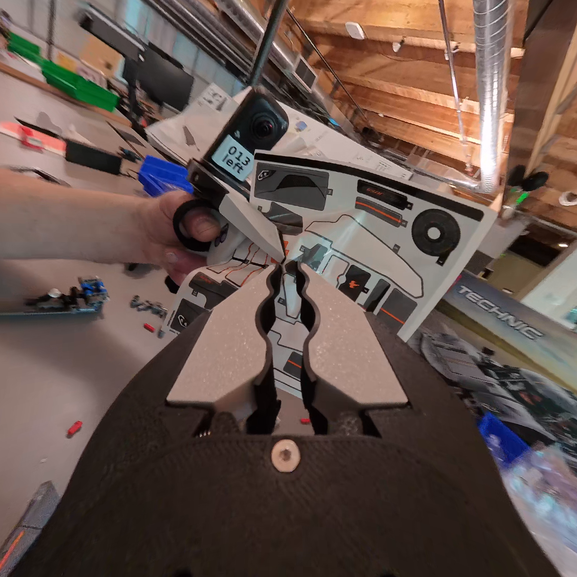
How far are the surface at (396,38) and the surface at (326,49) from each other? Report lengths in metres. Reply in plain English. Measured point to point, the surface at (396,38) and the surface at (326,49) are 1.907 m apart.
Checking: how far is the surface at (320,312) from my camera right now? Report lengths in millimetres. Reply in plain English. The z-distance from the camera to the surface at (320,312) is 94 mm.
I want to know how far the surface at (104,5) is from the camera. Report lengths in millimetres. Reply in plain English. Along the camera's viewing axis, the surface at (104,5) is 4625 mm out.
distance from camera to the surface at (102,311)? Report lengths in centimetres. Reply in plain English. Along the camera's viewing axis, the surface at (102,311) is 31.7 cm out.
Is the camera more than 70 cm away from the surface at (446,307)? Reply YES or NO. NO
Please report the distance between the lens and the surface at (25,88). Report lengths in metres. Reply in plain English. From the viewpoint of this photo, the surface at (25,88) is 1.138 m away.
